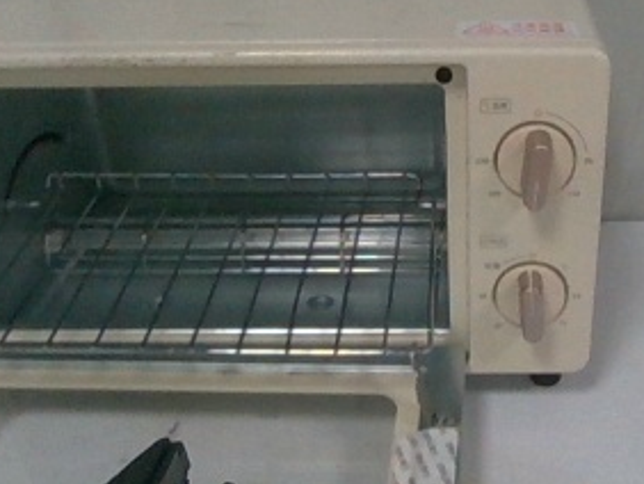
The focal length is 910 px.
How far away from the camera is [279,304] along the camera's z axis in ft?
1.692

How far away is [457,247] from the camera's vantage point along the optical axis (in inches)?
17.24

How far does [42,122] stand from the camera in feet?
1.860

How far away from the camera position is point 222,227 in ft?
1.933

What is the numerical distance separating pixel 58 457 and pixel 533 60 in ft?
0.997

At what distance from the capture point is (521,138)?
15.91 inches

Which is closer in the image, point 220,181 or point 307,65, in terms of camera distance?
point 307,65

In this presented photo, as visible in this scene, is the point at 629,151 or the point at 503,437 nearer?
the point at 503,437

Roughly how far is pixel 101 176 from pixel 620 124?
0.346 metres

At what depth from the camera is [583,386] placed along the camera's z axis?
50.1 cm

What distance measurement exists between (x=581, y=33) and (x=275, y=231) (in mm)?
236

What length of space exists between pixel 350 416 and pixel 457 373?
0.212 ft

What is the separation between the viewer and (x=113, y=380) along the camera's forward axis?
48.6cm

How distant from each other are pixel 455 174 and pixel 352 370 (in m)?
0.115

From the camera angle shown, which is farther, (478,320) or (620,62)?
(620,62)

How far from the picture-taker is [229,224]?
0.589 m

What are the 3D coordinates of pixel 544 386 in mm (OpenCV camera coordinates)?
(126, 82, 502)

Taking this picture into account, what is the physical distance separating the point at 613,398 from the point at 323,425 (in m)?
0.161

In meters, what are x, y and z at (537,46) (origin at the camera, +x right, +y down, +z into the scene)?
(0.096, -0.087, 0.396)

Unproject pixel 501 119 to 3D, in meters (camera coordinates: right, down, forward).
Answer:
(0.080, -0.055, 0.399)

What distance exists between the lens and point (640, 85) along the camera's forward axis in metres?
0.595
